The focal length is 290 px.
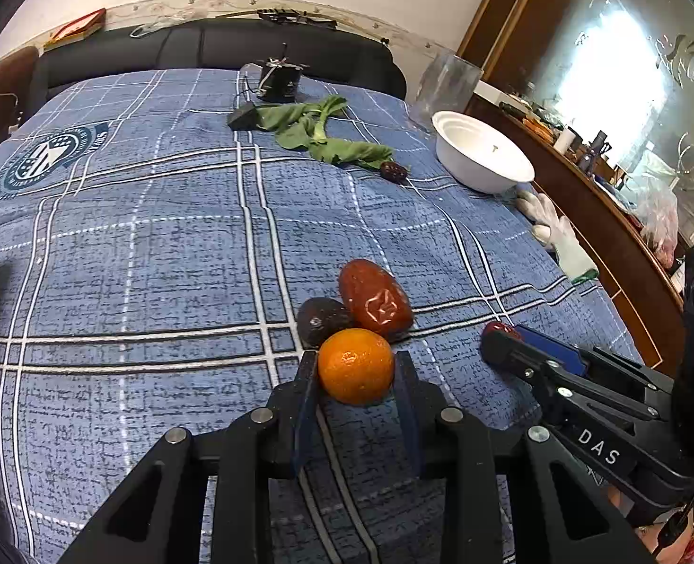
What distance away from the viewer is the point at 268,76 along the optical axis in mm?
299

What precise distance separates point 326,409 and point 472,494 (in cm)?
8.0

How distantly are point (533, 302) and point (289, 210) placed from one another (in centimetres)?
19.6

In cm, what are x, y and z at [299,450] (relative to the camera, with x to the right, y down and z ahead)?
(-1.3, 4.5, 6.9)

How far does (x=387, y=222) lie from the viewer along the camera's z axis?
0.214m

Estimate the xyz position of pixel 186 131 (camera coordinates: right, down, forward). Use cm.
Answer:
(-15.8, -14.7, 22.5)

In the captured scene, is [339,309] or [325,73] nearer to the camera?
[339,309]

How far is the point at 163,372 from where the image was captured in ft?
0.338

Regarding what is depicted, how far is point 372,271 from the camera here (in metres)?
0.145

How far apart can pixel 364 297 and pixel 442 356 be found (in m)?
0.059

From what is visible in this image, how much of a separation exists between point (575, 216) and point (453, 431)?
722 millimetres

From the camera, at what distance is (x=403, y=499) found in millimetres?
96

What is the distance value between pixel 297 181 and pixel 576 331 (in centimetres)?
28.0

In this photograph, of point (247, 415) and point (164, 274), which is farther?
point (164, 274)

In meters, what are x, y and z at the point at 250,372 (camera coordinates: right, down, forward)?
(-0.042, 0.039, 0.117)

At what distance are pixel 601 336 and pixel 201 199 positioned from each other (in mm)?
354

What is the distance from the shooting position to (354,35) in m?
0.916

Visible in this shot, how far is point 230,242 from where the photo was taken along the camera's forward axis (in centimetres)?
15.3

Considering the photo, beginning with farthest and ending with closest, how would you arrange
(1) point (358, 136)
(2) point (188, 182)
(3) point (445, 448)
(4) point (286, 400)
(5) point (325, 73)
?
(5) point (325, 73) > (1) point (358, 136) > (2) point (188, 182) > (4) point (286, 400) > (3) point (445, 448)

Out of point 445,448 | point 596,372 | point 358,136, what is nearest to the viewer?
point 445,448

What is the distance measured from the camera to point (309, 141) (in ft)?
0.818

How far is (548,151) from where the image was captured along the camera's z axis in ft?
1.914

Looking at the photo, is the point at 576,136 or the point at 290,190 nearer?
the point at 290,190
